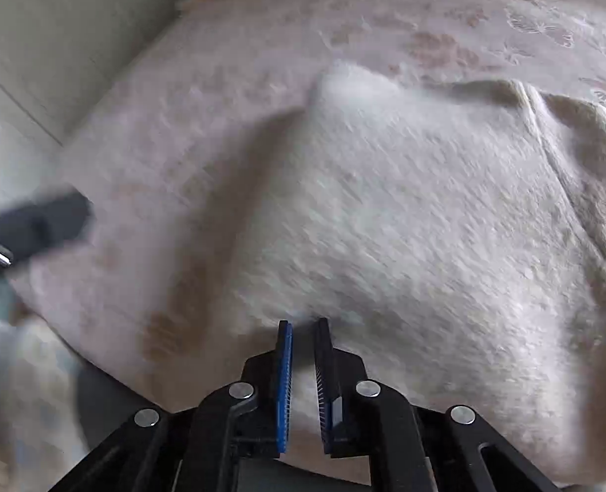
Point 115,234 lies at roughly 30.2 cm from the camera.
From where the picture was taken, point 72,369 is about 25.4 cm away.
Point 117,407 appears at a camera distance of 21.7 cm.
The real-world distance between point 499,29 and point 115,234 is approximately 58.1 cm.
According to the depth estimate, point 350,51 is 33.5 cm from the camera.
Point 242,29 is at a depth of 48.6 cm.
